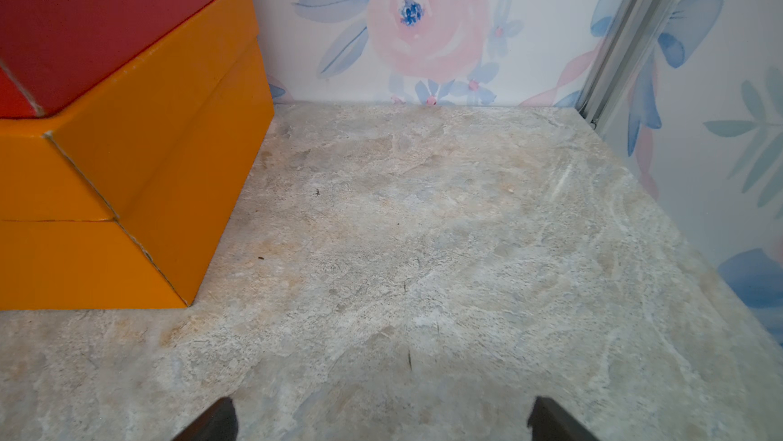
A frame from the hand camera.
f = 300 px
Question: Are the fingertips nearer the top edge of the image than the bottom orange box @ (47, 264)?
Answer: No.

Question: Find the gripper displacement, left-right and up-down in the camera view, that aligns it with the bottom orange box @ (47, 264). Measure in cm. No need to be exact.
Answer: Left 18 cm, then up 1 cm.

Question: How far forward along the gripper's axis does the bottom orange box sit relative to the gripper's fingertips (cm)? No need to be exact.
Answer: Approximately 7 cm.

